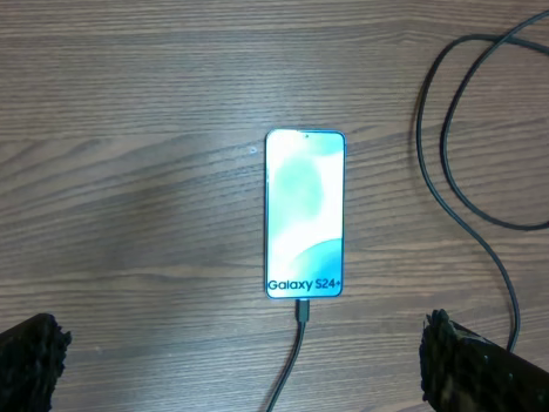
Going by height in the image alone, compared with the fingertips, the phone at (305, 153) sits higher.
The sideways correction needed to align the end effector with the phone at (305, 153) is 5 cm right.
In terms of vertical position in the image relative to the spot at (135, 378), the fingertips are further up.
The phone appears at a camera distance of 36 cm.
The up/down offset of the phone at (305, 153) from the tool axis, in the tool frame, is 4 cm down.
